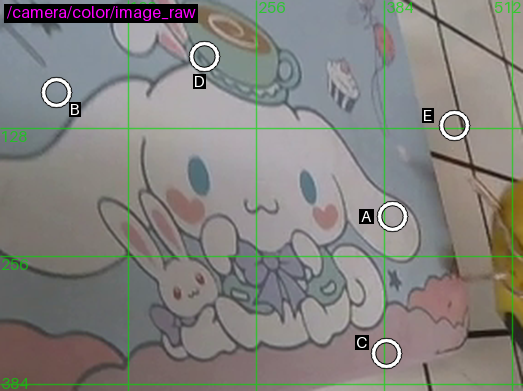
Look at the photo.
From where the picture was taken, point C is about 17.4 cm away.
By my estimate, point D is 16.0 cm from the camera.
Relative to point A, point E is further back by 23.1 cm.
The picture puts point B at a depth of 12.7 cm.
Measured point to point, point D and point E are 29.5 cm apart.
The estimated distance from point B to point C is 9.8 cm.
